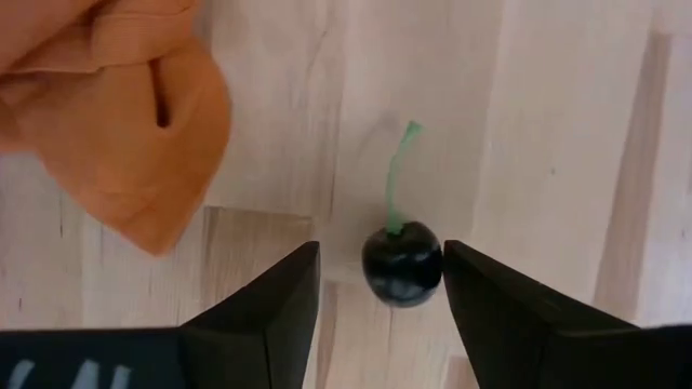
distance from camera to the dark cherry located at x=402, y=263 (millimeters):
101
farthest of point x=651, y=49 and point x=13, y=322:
point x=13, y=322
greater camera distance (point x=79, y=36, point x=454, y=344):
point x=454, y=344
